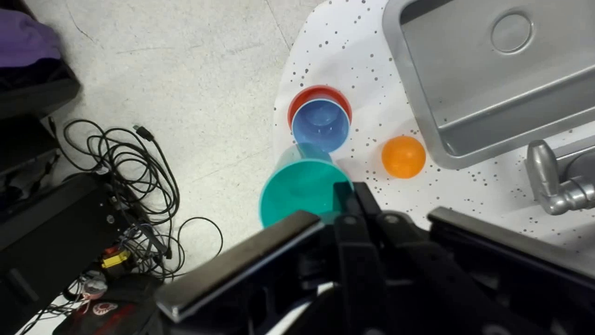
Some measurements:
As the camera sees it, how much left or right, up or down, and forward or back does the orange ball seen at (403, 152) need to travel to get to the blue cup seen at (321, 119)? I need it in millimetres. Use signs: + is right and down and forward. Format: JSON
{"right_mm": -79, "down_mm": -30, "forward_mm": -17}
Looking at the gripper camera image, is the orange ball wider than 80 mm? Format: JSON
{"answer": false}
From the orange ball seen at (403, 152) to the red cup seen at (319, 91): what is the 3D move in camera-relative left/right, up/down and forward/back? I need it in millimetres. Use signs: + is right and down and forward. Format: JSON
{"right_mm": -82, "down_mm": -53, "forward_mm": -24}
